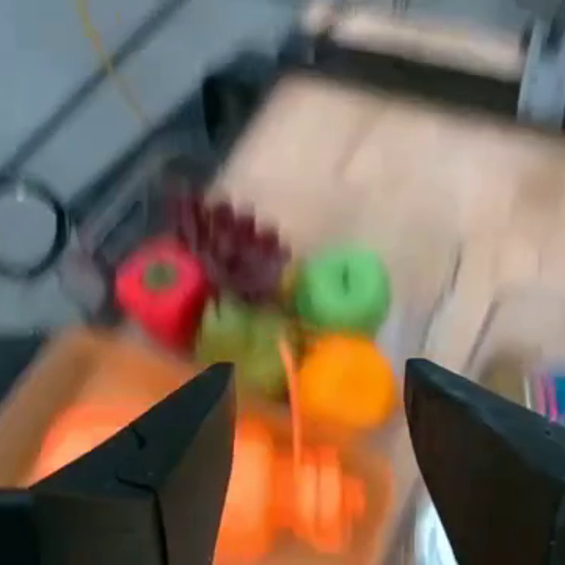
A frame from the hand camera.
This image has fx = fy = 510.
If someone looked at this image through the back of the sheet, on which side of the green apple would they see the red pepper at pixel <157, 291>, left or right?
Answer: right
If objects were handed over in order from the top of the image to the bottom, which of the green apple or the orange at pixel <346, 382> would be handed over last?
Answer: the orange
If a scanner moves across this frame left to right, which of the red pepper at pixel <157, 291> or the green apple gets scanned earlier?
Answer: the red pepper
